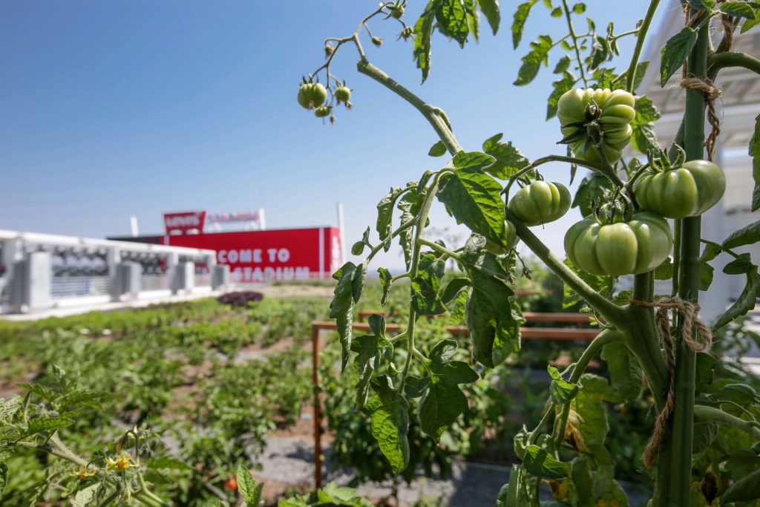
Prompt: Quick one: depth of the unripe green tomato located at column 620, row 245?
Options: 10.6 centimeters | 31.1 centimeters | 53.1 centimeters | 18.2 centimeters
Response: 31.1 centimeters

Prompt: Depth of the tomato leaf located at column 490, row 306 from the viewer?
Options: 15.2 centimeters | 32.8 centimeters | 71.0 centimeters | 153.3 centimeters
Response: 32.8 centimeters

Prompt: Let me check the distance from the cluster of green tomatoes located at column 625, row 215 to point column 582, row 426.
Options: 49.7 centimeters | 30.0 centimeters
Response: 30.0 centimeters

